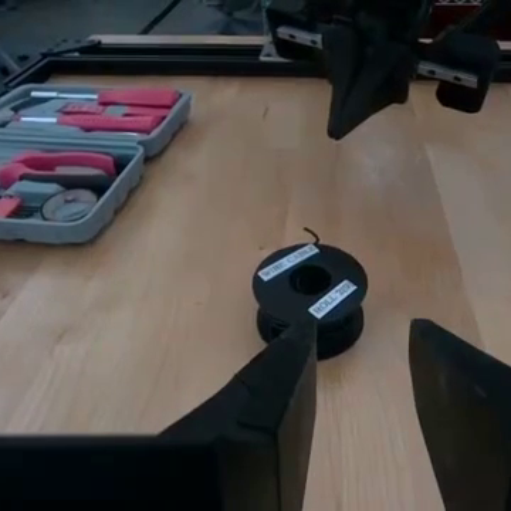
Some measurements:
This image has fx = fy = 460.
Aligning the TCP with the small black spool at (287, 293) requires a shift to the left.
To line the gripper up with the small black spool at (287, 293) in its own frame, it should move 3.0 cm left and 5.3 cm down.
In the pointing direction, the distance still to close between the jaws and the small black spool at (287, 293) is 14.5 cm.
